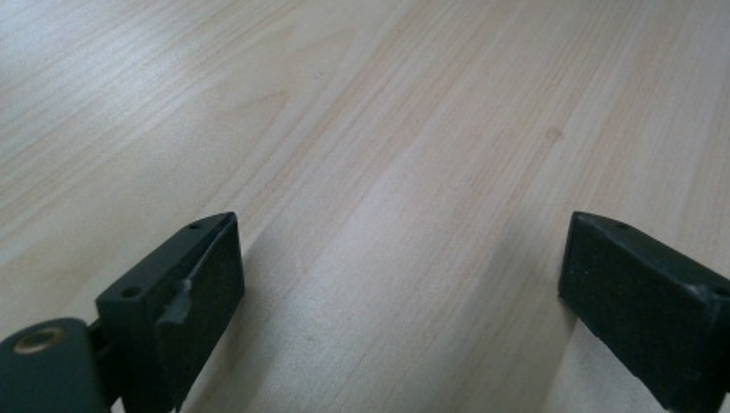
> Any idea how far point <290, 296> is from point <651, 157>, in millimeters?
124 millimeters
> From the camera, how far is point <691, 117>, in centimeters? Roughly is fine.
13 centimeters
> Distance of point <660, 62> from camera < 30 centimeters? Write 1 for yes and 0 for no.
1
